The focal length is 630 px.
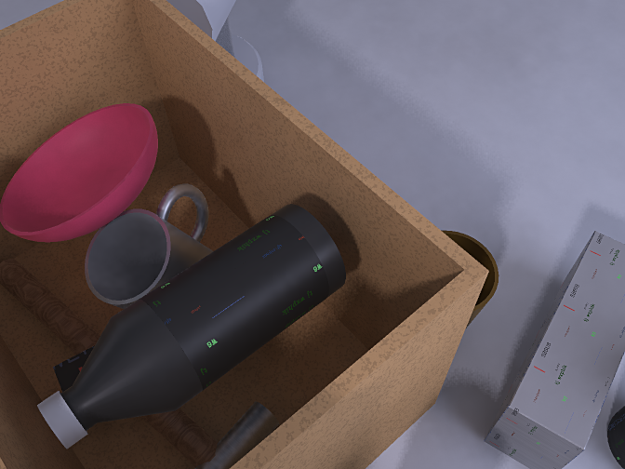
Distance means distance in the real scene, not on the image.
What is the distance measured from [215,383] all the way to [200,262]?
0.187m

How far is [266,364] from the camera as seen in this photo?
551 millimetres

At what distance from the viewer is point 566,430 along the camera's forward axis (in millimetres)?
430

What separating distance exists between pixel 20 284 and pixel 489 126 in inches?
20.10

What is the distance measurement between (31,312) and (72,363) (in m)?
0.086

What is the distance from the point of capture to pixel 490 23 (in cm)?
80.4

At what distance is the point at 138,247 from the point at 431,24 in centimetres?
50.1

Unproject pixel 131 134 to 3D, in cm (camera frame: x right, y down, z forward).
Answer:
(-14.7, -8.1, 51.3)

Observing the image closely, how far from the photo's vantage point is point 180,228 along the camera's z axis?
63.4 centimetres

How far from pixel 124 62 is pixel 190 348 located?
0.310 m

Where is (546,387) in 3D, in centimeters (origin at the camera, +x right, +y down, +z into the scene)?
(16.7, 10.9, 44.7)

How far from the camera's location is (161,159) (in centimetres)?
66.9

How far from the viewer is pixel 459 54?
30.45 inches

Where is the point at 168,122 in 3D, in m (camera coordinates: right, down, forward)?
(-0.146, -0.114, 0.641)

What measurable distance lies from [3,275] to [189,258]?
223 mm

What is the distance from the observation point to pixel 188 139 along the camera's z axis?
622mm

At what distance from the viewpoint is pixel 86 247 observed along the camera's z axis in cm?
62.4

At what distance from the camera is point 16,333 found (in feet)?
1.883
